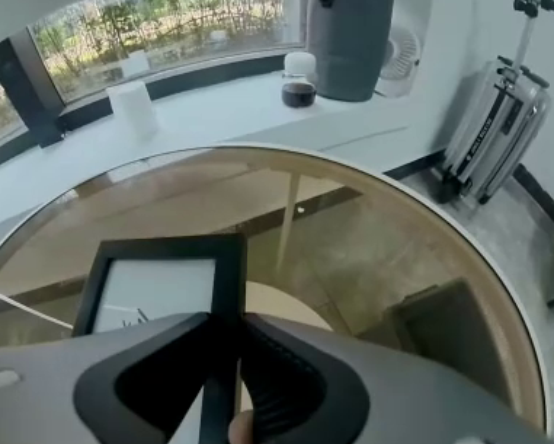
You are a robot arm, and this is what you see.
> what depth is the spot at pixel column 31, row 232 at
I'd estimate 151 mm.
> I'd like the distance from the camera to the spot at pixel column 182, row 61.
Somewhere near 517 mm.
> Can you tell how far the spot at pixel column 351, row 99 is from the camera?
Looks like 467 mm.
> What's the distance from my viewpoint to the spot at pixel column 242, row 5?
About 497 mm from the camera.
